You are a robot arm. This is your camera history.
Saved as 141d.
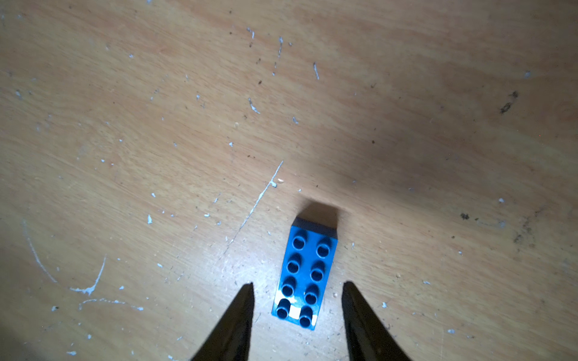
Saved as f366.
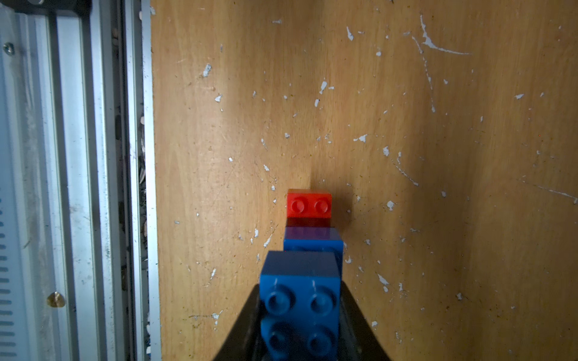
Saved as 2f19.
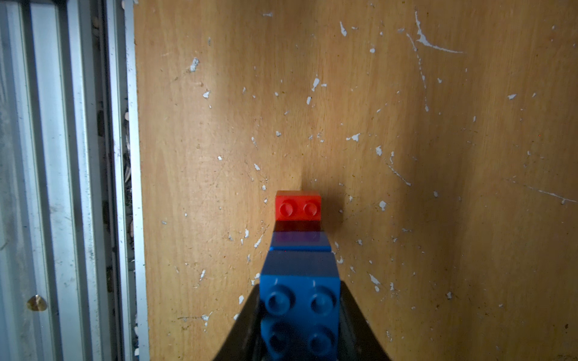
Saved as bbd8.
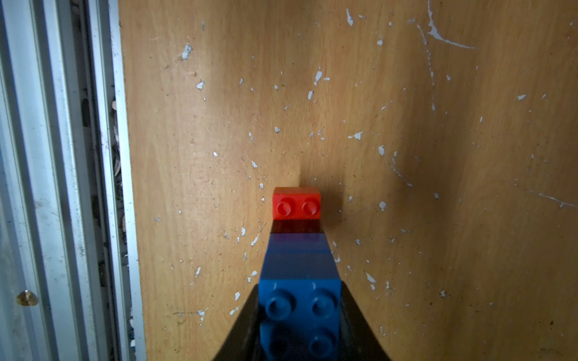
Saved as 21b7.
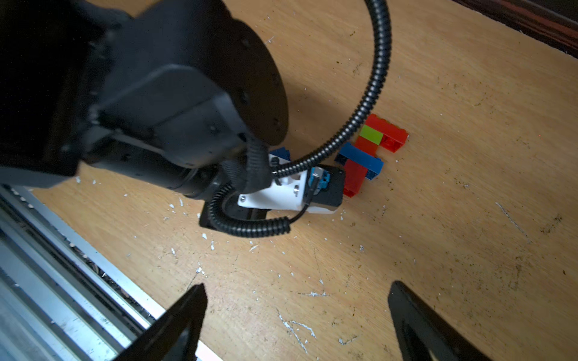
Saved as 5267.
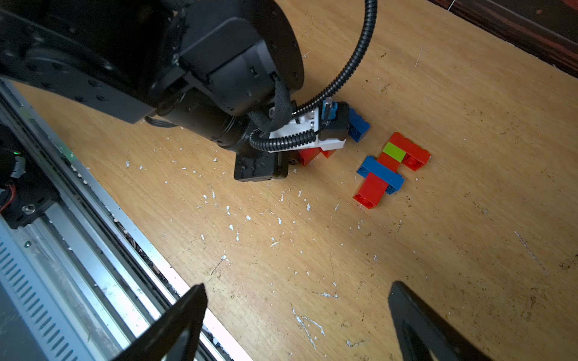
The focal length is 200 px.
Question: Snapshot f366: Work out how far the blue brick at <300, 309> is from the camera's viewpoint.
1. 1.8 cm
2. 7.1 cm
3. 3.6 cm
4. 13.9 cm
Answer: 2. 7.1 cm

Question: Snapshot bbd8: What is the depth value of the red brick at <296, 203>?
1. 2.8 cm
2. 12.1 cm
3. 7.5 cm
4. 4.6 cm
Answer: 2. 12.1 cm

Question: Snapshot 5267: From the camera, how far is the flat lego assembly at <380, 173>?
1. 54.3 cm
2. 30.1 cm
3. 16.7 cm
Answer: 2. 30.1 cm

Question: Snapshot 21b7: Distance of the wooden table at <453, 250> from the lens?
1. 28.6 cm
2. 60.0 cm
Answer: 1. 28.6 cm

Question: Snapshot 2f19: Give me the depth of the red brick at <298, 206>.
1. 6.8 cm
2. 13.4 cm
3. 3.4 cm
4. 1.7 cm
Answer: 2. 13.4 cm

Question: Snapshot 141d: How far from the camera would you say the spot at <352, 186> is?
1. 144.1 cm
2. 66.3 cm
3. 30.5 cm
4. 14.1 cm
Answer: 4. 14.1 cm

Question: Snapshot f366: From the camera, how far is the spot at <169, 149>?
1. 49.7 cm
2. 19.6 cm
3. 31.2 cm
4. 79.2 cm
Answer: 2. 19.6 cm

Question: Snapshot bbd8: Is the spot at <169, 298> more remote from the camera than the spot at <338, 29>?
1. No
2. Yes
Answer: 2. Yes

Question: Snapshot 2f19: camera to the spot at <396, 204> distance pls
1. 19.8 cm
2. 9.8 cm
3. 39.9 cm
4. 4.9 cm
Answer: 1. 19.8 cm

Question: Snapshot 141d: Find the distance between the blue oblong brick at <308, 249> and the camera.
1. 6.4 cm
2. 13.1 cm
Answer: 2. 13.1 cm

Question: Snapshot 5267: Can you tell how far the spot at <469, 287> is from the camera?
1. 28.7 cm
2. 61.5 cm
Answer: 1. 28.7 cm

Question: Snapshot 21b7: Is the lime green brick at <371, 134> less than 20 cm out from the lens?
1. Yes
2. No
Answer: 2. No

